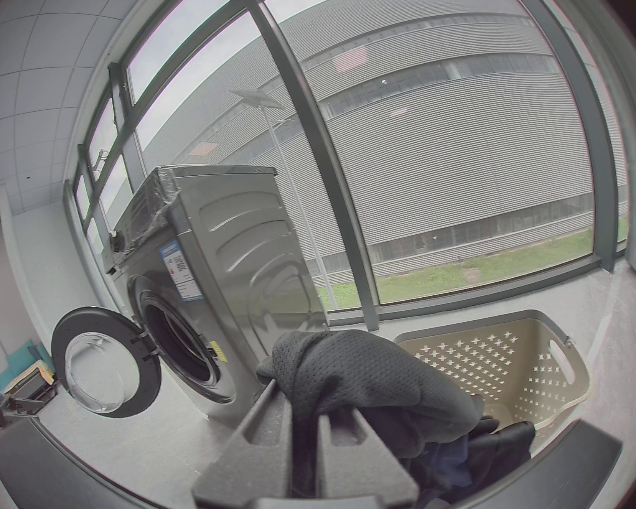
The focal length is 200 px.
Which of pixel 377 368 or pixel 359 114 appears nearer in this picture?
pixel 377 368

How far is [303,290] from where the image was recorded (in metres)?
0.60

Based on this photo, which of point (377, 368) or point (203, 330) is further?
point (203, 330)

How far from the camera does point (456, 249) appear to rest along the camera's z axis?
874 millimetres

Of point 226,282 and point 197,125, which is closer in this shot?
point 226,282

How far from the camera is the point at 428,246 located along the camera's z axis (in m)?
0.91

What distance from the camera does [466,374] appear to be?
40.0cm

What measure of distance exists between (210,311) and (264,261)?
18.7 cm

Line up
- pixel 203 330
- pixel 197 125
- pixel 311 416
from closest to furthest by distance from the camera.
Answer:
pixel 311 416 → pixel 203 330 → pixel 197 125

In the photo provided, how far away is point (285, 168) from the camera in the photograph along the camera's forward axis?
0.95m

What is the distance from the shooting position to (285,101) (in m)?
0.82

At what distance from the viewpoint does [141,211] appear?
27.4 cm

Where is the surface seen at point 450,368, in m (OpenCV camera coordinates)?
(0.342, 0.280, 0.409)

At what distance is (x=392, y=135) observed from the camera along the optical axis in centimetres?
78.0

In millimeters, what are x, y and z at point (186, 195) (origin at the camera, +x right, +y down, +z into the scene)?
(-227, -107, 298)

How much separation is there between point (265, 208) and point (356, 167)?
556mm

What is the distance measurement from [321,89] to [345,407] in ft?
3.63

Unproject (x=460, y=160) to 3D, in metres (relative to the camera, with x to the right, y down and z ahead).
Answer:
(0.630, -0.415, 0.731)

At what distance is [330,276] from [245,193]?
74.7cm

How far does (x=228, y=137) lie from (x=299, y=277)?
965 millimetres

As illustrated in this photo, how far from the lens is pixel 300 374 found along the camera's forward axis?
0.07 m

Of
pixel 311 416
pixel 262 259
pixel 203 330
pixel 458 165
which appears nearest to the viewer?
pixel 311 416

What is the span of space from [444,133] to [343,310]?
1047 millimetres
